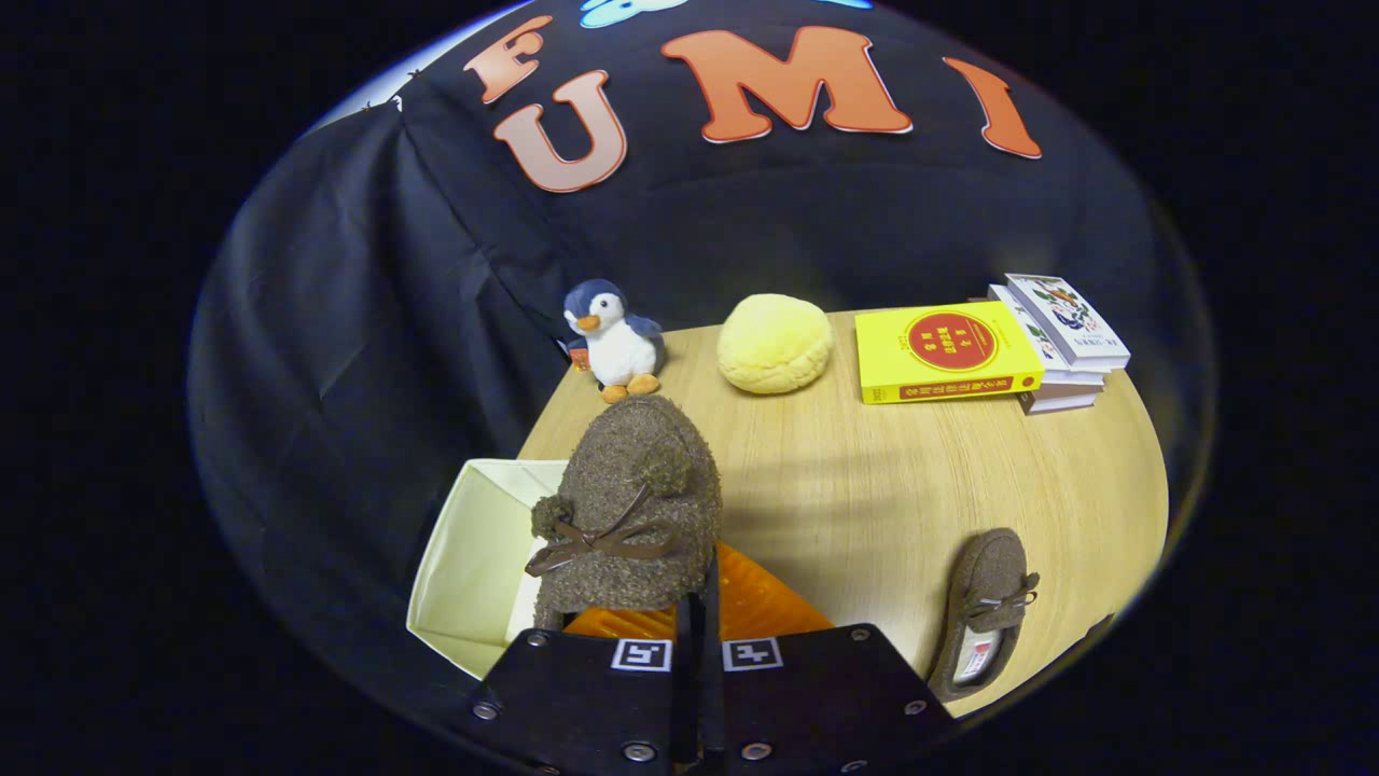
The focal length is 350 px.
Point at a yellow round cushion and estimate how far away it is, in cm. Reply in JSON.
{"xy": [774, 342], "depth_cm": 44.6}
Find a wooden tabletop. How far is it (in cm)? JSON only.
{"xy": [861, 486], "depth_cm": 37.2}
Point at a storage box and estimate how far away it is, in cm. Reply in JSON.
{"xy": [473, 562], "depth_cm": 31.3}
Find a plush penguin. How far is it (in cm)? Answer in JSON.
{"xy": [611, 340], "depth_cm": 55.7}
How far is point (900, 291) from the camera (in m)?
0.577
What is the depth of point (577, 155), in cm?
53.3
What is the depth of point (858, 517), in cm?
34.6
